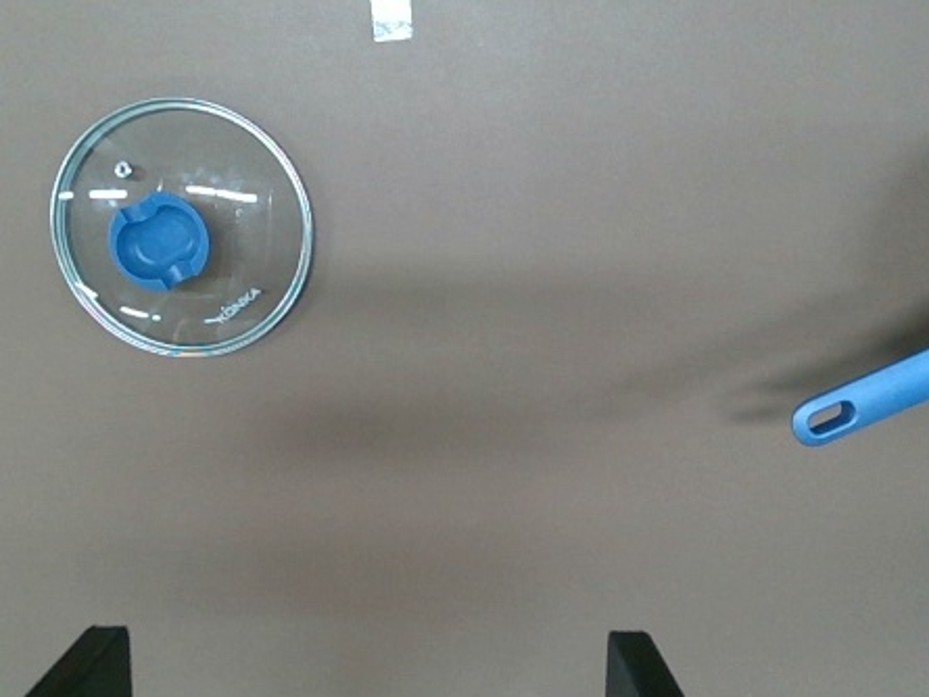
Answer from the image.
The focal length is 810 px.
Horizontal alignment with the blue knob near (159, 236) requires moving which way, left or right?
left
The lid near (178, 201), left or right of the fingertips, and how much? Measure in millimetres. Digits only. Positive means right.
-138
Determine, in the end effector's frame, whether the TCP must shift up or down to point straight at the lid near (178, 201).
up
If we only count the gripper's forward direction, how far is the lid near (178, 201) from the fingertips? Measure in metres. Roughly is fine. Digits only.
0.33
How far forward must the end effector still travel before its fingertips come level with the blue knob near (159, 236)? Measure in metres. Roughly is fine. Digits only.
0.34
